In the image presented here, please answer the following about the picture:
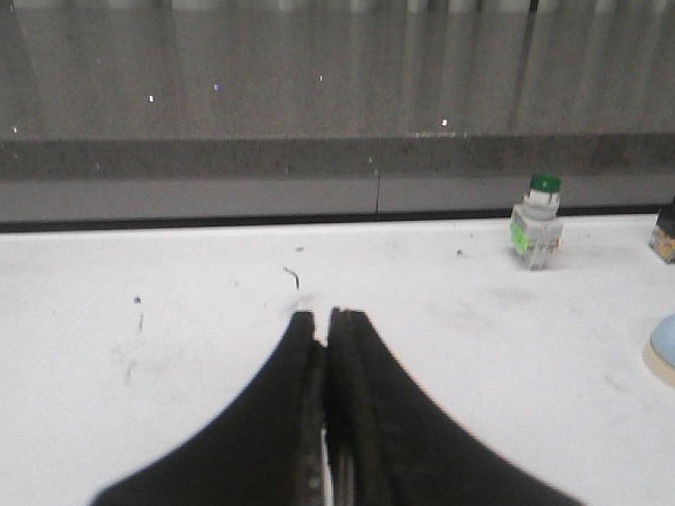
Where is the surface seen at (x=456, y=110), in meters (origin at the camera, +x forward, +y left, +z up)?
(0.576, -0.121, 0.144)

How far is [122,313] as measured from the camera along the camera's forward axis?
43.8 centimetres

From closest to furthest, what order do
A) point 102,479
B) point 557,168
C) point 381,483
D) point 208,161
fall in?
point 381,483, point 102,479, point 208,161, point 557,168

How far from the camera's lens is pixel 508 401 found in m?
0.375

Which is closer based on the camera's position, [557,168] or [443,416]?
[443,416]

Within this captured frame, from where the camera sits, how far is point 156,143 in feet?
1.628

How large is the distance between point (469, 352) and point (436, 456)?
0.354 m

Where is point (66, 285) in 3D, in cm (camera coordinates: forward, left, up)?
(46.7, 21.9, -2.6)

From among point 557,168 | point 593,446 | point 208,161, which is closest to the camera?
point 593,446

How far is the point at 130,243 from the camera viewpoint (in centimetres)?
52.2

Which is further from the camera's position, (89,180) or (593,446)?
(89,180)

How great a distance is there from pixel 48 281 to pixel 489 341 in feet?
1.153

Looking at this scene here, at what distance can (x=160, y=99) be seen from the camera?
1.914ft

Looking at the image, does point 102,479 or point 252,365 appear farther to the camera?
point 252,365

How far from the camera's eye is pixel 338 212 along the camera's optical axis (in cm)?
55.8

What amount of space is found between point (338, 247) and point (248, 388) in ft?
1.443

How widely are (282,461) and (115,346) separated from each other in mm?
375

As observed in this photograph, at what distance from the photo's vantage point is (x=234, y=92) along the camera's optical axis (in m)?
0.613

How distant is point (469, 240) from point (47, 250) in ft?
1.256

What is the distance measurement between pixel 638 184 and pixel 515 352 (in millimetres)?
273

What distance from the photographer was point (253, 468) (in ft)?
0.217

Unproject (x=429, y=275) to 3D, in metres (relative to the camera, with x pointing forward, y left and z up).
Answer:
(0.493, -0.079, -0.019)

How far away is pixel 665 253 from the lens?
51.6 centimetres
